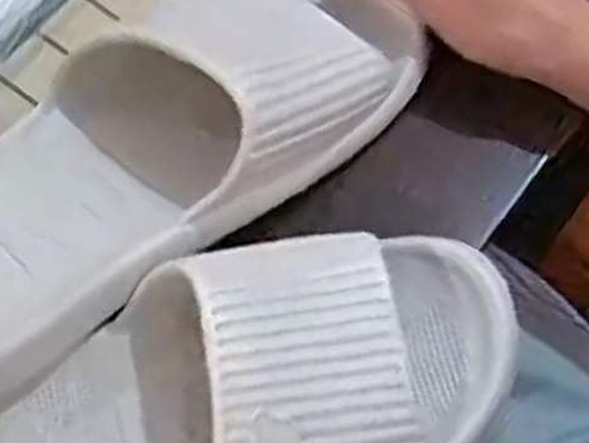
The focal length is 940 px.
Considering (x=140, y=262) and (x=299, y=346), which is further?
(x=140, y=262)

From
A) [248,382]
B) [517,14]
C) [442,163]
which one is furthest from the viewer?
[442,163]

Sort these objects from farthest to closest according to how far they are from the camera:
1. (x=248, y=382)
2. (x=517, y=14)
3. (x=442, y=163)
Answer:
(x=442, y=163)
(x=517, y=14)
(x=248, y=382)

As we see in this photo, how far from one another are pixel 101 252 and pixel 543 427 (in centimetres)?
24.3

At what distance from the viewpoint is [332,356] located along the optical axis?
35.2 cm

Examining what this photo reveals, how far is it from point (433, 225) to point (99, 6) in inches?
8.01

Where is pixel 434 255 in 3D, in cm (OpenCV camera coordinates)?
(5.9, 1.4, 40.2)

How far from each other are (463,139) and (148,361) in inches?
7.38

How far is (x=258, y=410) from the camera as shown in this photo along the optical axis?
0.334 meters

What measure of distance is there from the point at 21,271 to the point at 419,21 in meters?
0.211

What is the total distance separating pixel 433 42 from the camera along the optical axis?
1.460ft

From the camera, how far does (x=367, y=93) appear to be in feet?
1.373

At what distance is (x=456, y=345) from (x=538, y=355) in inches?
5.19

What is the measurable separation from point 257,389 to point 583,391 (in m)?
0.222

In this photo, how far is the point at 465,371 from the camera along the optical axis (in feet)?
1.245

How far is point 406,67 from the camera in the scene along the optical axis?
0.442 metres

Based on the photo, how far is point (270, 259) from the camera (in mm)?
366

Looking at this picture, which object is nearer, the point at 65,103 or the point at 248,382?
the point at 248,382

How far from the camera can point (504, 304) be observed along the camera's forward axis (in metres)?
0.391

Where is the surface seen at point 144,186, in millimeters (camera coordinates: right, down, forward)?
(-65, -15, 404)

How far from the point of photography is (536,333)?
51.4cm

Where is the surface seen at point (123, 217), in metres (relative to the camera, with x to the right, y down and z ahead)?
(-0.072, -0.002, 0.393)
